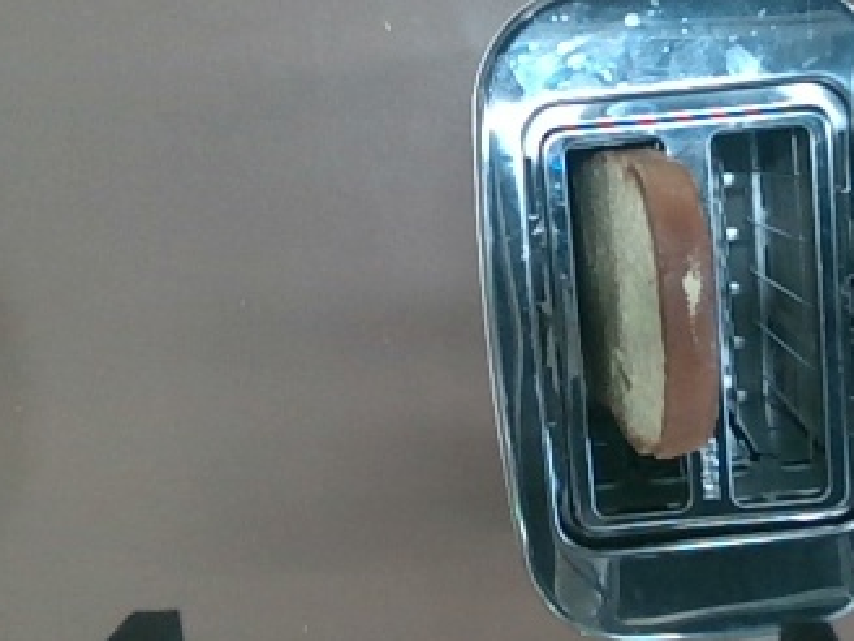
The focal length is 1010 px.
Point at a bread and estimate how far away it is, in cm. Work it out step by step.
Position in the image: (641, 225)
Edges: (639, 151), (656, 458)
Size in the image = √((656 − 639)² + (458 − 151)²) = 307 px
Real size ≈ 10.3 cm
Distance from the camera = focal length × real size / size in the image = 1010 × 10.3 / 307 = 33.9 cm
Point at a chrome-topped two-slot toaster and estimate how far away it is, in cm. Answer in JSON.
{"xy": [735, 69], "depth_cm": 35.5}
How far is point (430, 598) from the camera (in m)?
0.57
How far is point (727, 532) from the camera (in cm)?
37.7
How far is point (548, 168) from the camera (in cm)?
36.3
